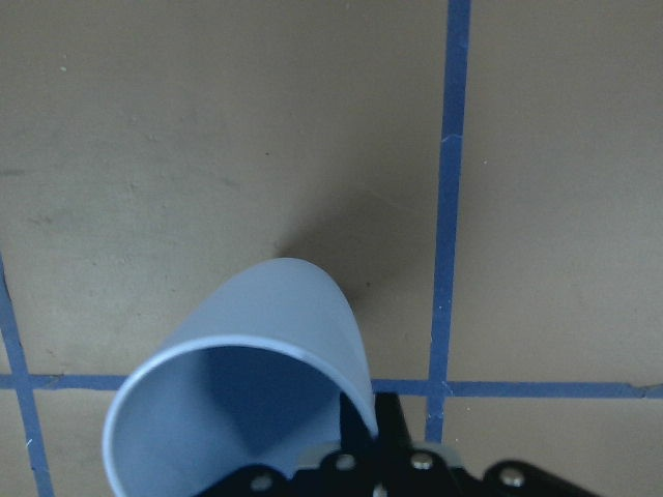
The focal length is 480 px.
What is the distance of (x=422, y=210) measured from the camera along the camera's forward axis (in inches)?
9.35

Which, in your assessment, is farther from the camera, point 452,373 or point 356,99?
point 452,373

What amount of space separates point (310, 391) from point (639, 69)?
206 millimetres

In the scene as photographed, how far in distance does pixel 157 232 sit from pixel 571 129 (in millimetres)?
207

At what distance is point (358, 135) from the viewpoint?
0.228 m

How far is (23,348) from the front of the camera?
26.8cm

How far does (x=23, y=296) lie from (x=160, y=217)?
91 mm

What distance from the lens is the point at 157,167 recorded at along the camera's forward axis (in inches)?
9.28

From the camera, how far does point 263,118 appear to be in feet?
0.745

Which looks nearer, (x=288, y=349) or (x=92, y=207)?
(x=288, y=349)

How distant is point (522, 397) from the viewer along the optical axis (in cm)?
26.6

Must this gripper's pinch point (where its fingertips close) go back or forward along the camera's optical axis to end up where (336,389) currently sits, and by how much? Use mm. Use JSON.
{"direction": "forward", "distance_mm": 43}

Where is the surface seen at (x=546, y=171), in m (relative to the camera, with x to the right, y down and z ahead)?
(0.102, -0.038, 0.230)

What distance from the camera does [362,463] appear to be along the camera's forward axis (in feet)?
0.372

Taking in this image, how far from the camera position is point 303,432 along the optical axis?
19.1 centimetres

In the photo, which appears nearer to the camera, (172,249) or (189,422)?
(189,422)

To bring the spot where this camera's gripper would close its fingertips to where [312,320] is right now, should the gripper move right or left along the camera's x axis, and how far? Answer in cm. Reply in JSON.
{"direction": "left", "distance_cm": 1.9}

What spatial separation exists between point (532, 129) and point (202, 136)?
156 mm

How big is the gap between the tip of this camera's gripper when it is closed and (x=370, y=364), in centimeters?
10.3

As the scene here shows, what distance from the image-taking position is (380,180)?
234 millimetres

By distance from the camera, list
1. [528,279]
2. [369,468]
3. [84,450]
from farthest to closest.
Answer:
[84,450], [528,279], [369,468]

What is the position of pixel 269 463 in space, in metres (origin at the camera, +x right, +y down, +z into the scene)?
(-0.023, 0.079, 0.179)

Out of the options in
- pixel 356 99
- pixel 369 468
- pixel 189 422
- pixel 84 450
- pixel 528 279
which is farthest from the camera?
pixel 84 450

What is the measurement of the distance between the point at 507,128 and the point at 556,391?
0.147 m

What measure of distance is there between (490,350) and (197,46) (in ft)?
0.693

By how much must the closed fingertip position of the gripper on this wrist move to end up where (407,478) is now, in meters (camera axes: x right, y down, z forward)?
(0.004, -0.007, -0.053)

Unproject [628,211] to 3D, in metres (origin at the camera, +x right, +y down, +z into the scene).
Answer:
(0.144, -0.019, 0.234)
